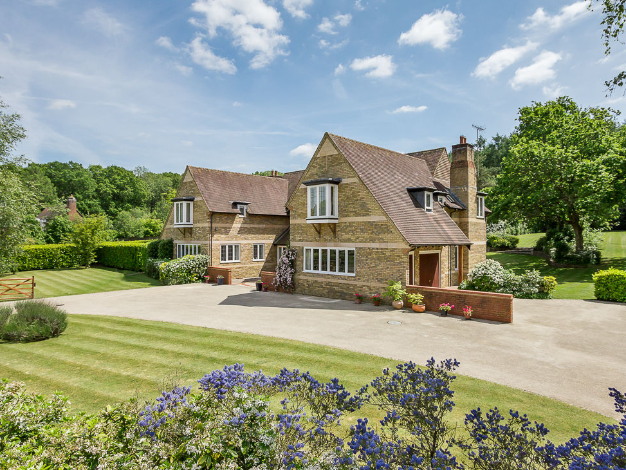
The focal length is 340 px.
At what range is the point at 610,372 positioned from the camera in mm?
9111

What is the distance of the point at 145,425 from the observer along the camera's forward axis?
13.6ft

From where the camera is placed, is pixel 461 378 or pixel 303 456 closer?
pixel 303 456

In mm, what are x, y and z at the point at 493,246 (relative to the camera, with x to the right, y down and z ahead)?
(21989, 1312, 41908)

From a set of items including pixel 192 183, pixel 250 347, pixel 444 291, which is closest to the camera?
pixel 250 347

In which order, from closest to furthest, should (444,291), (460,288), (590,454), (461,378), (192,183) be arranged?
(590,454), (461,378), (444,291), (460,288), (192,183)

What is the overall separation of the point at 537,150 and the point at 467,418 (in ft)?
96.7

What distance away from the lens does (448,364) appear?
4.92 m

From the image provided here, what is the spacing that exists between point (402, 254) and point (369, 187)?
402 cm

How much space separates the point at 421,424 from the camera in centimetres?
421

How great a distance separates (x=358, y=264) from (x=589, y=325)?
397 inches

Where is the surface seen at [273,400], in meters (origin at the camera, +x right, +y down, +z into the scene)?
(-0.86, 3.58, 7.51)

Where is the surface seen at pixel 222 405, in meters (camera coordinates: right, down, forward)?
(-1.18, 2.22, 4.53)

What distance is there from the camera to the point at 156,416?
4.36m

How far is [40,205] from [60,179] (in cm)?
7204

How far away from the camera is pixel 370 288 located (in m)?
18.3

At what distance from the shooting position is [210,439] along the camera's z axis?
385 cm

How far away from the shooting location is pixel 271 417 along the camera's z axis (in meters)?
4.33

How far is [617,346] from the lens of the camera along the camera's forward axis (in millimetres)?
11187

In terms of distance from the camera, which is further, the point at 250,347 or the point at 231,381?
the point at 250,347

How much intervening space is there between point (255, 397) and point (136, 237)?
189ft

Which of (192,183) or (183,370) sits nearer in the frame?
(183,370)

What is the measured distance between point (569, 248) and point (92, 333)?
114 ft
